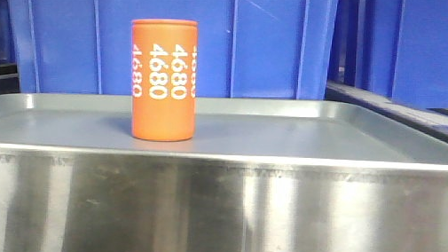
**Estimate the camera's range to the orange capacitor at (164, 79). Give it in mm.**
About 290mm.

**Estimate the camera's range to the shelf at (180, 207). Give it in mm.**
About 217mm.

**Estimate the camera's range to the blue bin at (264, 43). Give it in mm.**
About 437mm.

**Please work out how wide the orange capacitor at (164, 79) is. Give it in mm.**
Maybe 44mm.

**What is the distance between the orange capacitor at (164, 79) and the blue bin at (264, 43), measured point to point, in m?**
They're about 0.189m apart.

